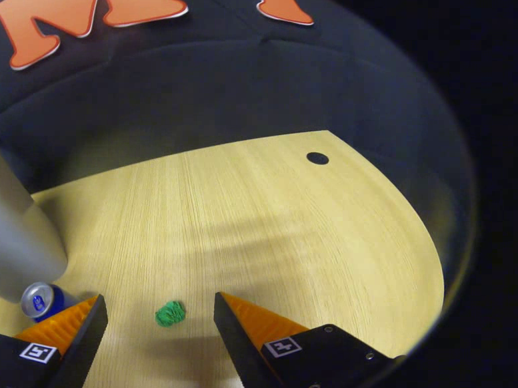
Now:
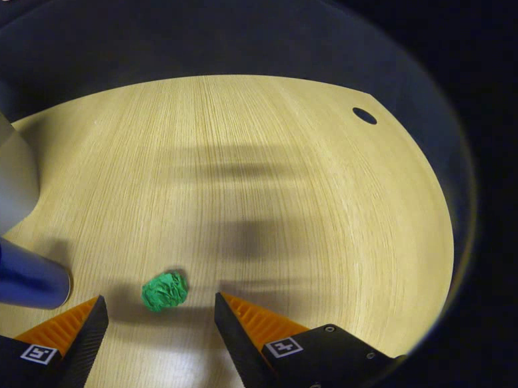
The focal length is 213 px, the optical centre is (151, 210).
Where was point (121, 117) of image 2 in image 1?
[124, 197]
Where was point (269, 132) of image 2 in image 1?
[234, 198]
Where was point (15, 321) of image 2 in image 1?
hidden
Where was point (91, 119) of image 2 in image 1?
[100, 199]
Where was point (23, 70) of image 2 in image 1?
[37, 152]
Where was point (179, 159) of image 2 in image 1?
[171, 229]
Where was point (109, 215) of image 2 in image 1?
[126, 273]
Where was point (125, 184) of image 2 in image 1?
[135, 250]
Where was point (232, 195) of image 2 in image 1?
[210, 250]
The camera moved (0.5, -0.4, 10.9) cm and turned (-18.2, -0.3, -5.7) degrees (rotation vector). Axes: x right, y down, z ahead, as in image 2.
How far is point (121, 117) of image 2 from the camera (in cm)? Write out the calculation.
Match in image 1: (124, 197)
Lens distortion: too large to triangulate
Depth by eye ≈ 33.5 cm
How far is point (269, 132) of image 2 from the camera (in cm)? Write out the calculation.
Match in image 1: (234, 198)
Lens distortion: too large to triangulate
Depth by eye ≈ 23.9 cm
